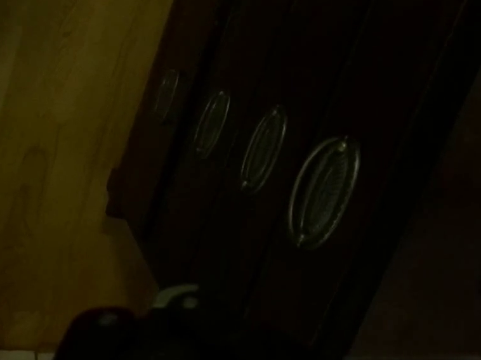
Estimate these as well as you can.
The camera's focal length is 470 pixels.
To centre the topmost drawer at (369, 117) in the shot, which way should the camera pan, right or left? Right
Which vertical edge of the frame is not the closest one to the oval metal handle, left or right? Left
